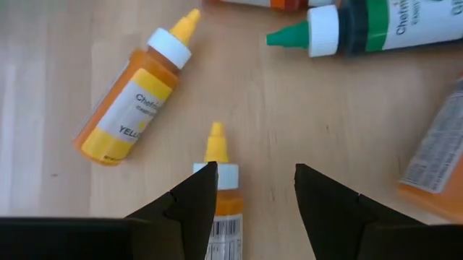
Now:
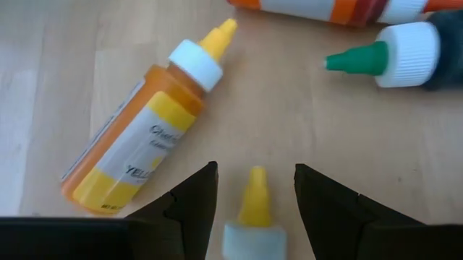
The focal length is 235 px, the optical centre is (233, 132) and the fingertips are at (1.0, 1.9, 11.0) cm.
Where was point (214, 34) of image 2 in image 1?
[182, 22]
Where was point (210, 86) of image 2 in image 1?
[182, 64]
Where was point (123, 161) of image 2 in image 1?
[117, 122]
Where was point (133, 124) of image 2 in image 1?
[122, 94]
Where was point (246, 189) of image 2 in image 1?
[209, 138]
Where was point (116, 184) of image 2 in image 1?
[113, 141]
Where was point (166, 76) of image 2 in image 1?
[146, 57]
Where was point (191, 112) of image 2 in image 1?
[167, 84]
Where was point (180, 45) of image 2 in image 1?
[155, 33]
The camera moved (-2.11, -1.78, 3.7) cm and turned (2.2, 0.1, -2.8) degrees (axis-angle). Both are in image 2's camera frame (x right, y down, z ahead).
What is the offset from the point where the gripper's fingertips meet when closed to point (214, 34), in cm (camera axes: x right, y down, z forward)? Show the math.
Match in image 1: (182, 22)
Lens distortion: small
With the camera's turn undone = (182, 22) rotated by (-2.2, -0.1, 2.8) degrees = (188, 30)
Disparity in x = 188 − 214 = -26 px
Pixels from centre = 188 − 233 = -45 px
Depth = (focal length × move right − pixels from centre × move ahead) ÷ disparity = (235 × (-2.11) − (-45) × 3.7) ÷ (-26) = (-495.85 − (-166.5)) ÷ (-26) = -329.35 ÷ (-26) = 12.7 cm
Right of the camera = (x − centre x) × depth ÷ focal length = (214 − 233) × 12.7 ÷ 235 = -1.0 cm
Down from the camera = (y − centre y) × depth ÷ focal length = (34 − 132) × 12.7 ÷ 235 = -5.3 cm
Offset = (right, down, depth) − fingertips = (-1.0, -5.3, 12.7) − (1.0, 1.9, 11.0) = (-2.0, -7.2, 1.7) cm
Between the fingers? no
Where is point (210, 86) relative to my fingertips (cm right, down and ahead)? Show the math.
Match in image 1: (182, 64)
Lens distortion: small
With the camera's turn undone = (182, 64) rotated by (-2.2, -0.1, 2.8) degrees = (185, 71)
Disparity in x = 185 − 210 = -25 px
Pixels from centre = 185 − 233 = -48 px
Depth = (focal length × move right − pixels from centre × move ahead) ÷ disparity = (235 × (-2.11) − (-48) × 3.7) ÷ (-25) = (-495.85 − (-177.6)) ÷ (-25) = -318.25 ÷ (-25) = 12.7 cm
Right of the camera = (x − centre x) × depth ÷ focal length = (210 − 233) × 12.7 ÷ 235 = -1.2 cm
Down from the camera = (y − centre y) × depth ÷ focal length = (86 − 132) × 12.7 ÷ 235 = -2.5 cm
Offset = (right, down, depth) − fingertips = (-1.2, -2.5, 12.7) − (1.0, 1.9, 11.0) = (-2.2, -4.4, 1.7) cm
Between the fingers? no
